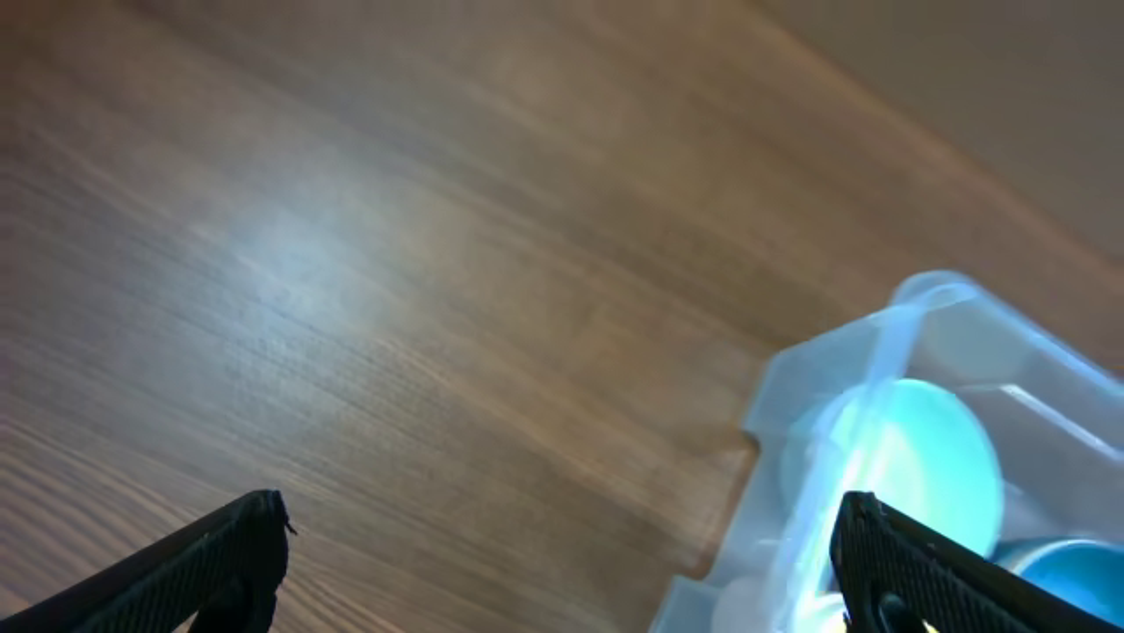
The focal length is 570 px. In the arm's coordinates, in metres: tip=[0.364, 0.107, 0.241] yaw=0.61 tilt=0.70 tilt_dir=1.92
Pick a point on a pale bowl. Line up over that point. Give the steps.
Pale bowl: pixel (922, 447)
Spot straight below the gripper: (468, 463)
Offset right in the image ≈ 0.286 m
Offset up in the image ≈ 0.011 m
Image right, in the arm's axes = (cos(yaw), sin(yaw)) = (cos(0.61), sin(0.61)) = (0.820, 0.573)
Image up, in the arm's axes = (-sin(yaw), cos(yaw)) = (-0.573, 0.820)
Move = offset right × image right + offset up × image up = 0.286 × (0.820, 0.573) + 0.011 × (-0.573, 0.820) = (0.228, 0.173) m
New position = tip + move = (0.364, 0.107) + (0.228, 0.173) = (0.592, 0.280) m
Distance to move = √(0.228² + 0.173²) = 0.286 m
Lined up before the move (within 0.02 m)? 0.286 ≥ 0.02, so no
